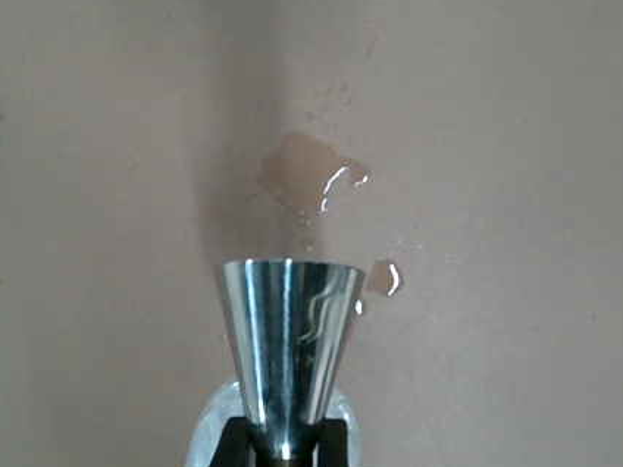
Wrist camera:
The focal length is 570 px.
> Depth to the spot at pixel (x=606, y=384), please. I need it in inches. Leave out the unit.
15.3
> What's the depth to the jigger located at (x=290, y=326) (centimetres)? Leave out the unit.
14.0
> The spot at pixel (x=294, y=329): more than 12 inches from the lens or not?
No.
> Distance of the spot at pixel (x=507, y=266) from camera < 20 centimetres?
No.
